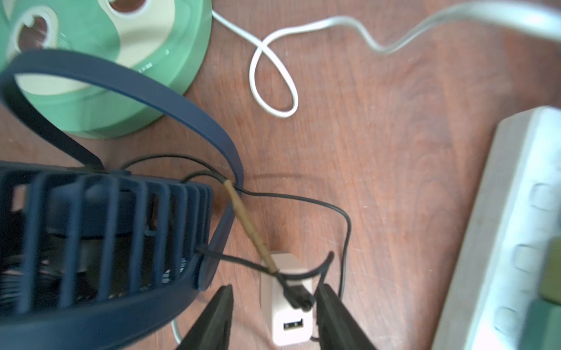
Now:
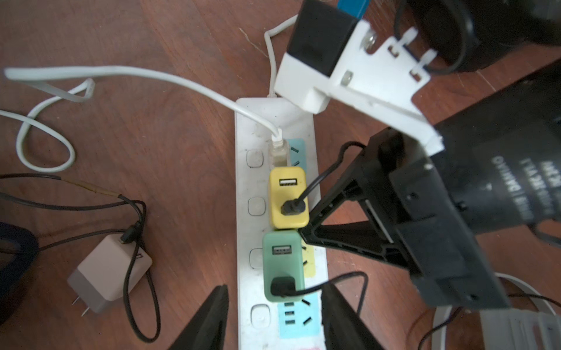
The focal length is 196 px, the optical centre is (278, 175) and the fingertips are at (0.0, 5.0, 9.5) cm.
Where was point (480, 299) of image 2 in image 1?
out of view
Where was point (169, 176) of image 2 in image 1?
[389, 165]
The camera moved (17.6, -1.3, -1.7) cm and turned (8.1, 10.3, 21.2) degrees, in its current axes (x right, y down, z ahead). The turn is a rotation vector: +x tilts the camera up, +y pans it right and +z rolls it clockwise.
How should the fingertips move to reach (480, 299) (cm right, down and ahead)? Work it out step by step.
Match in image 1: out of view, so can't triangulate
Depth ≈ 8.2 cm
Right of the camera ≈ 8.5 cm
Down from the camera ≈ 4.9 cm
From the fingertips = (right, down, depth) - fingertips = (8.5, 4.9, 8.2) - (0.0, 5.0, 9.5) = (8.5, -0.1, -1.3) cm
Between the fingers? no
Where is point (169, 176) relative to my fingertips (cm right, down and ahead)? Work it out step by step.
Match in image 1: (389, 165)
Lens distortion: small
With the camera's turn undone = (389, 165) rotated by (-8.1, -10.3, -21.2) degrees = (341, 162)
Shift in x = 341 - 169 = 172 px
Pixels from centre = 341 - 278 = 63 px
Depth = (focal length × move right - pixels from centre × move ahead) / shift = (196 × 17.6 - 63 × (-1.7)) / 172 = (3449.6 - (-107.1)) / 172 = 3556.7 / 172 = 20.7 cm
Right of the camera = (x - centre x) × depth / focal length = (169 - 278) × 20.7 / 196 = -11.5 cm
Down from the camera = (y - centre y) × depth / focal length = (176 - 175) × 20.7 / 196 = 0.1 cm
From the fingertips = (right, down, depth) - fingertips = (-11.5, 0.1, 20.7) - (0.0, 5.0, 9.5) = (-11.5, -4.9, 11.2) cm
Between the fingers? no
